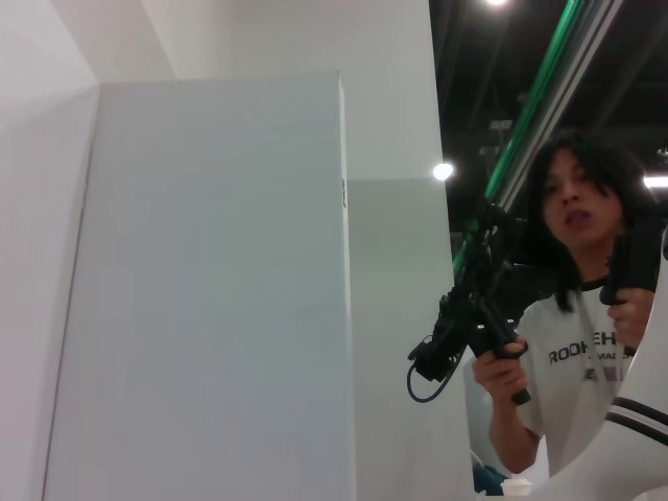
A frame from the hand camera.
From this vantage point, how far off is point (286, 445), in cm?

78.8

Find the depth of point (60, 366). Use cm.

81.8

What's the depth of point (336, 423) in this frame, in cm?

79.4

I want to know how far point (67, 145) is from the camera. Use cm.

85.2

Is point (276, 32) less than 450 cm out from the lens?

yes

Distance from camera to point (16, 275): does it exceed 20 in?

yes

